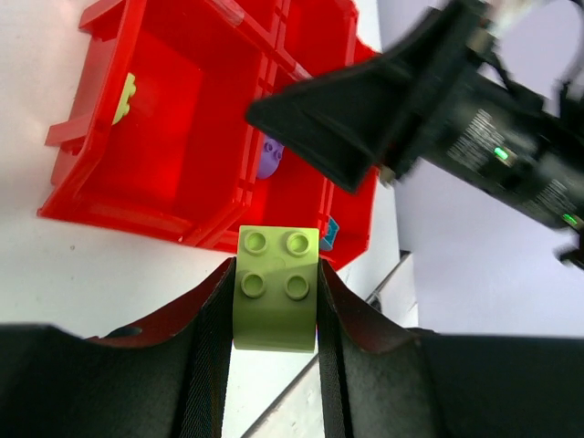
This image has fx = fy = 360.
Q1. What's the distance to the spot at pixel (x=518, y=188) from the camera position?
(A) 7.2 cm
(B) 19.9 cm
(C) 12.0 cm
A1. B

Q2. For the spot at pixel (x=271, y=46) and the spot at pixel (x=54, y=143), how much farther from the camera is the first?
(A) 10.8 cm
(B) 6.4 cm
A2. B

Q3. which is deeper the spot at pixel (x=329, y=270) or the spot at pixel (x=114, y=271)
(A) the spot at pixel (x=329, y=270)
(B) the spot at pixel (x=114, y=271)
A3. B

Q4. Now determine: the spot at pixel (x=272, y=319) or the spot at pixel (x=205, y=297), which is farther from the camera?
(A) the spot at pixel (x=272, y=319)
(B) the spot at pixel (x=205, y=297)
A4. A

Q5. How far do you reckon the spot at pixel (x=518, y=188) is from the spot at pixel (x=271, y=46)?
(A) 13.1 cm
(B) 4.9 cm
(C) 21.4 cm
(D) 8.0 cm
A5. C

